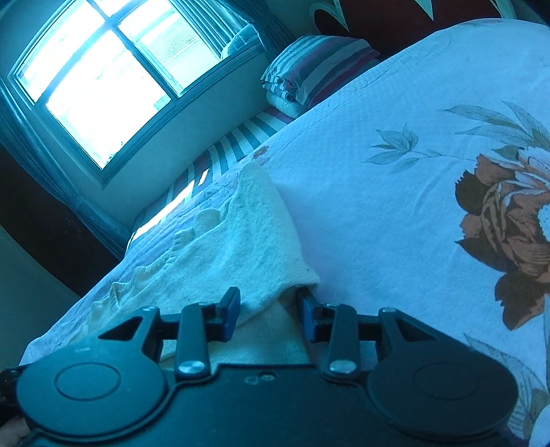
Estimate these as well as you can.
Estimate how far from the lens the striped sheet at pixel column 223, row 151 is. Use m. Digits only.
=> 1.518
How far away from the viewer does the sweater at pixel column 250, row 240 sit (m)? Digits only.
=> 0.182
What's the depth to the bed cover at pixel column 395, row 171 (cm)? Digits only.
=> 17.7
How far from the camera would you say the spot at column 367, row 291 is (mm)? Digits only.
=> 134
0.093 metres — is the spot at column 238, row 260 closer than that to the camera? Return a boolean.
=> False
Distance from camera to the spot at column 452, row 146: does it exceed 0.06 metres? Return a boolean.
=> True
